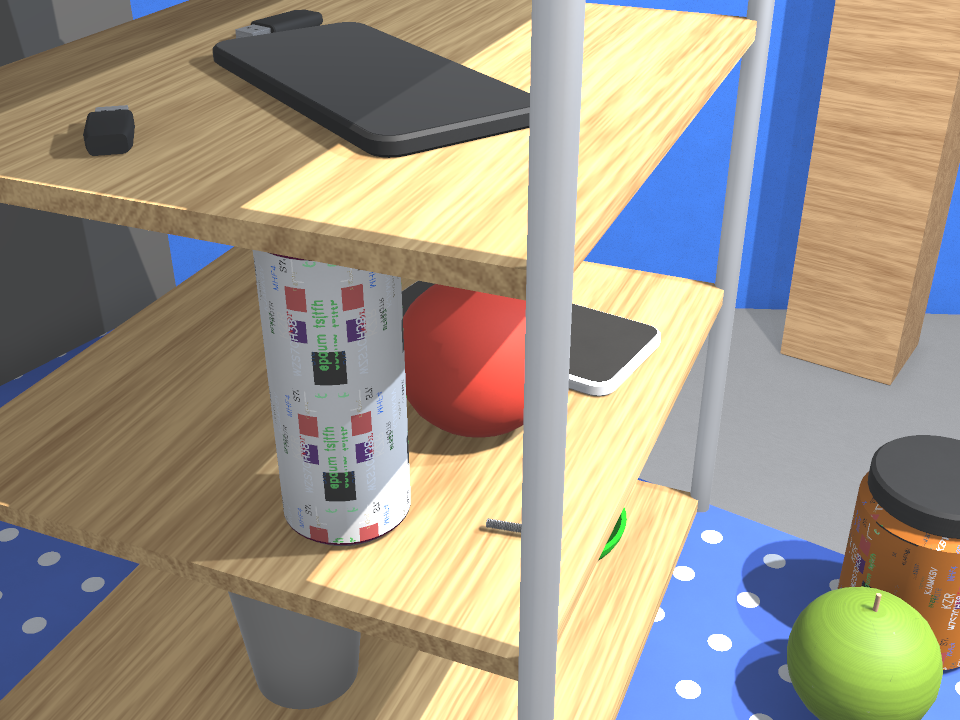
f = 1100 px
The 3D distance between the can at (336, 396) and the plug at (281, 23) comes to 22.2 centimeters.
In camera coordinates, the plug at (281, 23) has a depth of 53.1 centimeters.
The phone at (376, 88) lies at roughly 43.4 centimeters from the camera.
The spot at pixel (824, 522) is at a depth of 214.3 centimeters.
